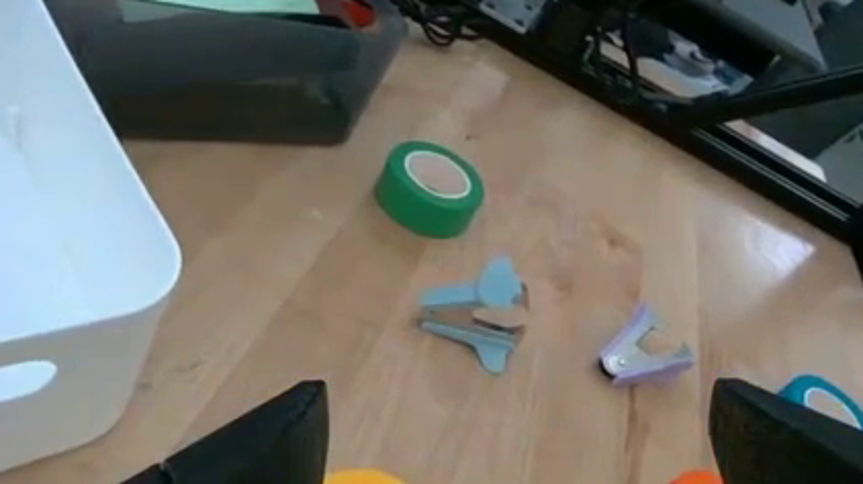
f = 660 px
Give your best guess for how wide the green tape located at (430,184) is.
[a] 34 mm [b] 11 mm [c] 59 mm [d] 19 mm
[c] 59 mm
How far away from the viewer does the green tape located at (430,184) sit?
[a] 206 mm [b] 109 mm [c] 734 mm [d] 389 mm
[d] 389 mm
